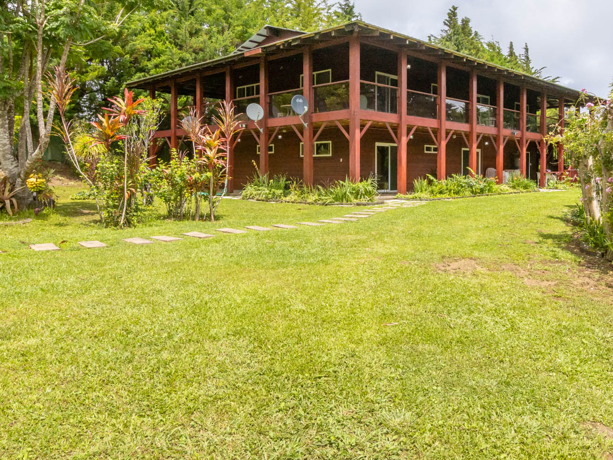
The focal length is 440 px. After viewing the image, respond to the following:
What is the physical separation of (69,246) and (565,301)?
21.6 ft

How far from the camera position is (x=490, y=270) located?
16.5ft

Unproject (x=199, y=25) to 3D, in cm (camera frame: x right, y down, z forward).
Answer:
(-712, -1407, 3012)

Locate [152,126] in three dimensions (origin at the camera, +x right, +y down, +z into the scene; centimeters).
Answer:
(-334, -233, 1004)

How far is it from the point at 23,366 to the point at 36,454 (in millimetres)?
971

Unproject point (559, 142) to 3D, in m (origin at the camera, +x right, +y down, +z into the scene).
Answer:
(4.01, -1.39, 6.41)

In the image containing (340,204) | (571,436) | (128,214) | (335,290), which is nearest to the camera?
(571,436)

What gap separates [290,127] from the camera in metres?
17.0

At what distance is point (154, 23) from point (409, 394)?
3068 cm

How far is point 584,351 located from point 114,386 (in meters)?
3.04

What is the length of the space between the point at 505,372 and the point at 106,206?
868 cm

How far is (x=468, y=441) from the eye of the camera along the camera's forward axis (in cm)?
208

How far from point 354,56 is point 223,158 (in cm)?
552

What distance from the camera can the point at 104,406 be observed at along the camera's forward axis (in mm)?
2500

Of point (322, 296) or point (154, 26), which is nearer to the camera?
point (322, 296)

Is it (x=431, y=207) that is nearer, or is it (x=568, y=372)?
(x=568, y=372)

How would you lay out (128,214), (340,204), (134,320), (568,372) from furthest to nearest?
(340,204)
(128,214)
(134,320)
(568,372)

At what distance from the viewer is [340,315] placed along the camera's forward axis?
12.2 ft

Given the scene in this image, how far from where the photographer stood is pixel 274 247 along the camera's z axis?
6.41 metres

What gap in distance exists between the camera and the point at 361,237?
707 cm

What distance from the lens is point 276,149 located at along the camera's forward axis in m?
18.4

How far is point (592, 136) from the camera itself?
214 inches

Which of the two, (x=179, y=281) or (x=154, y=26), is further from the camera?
(x=154, y=26)
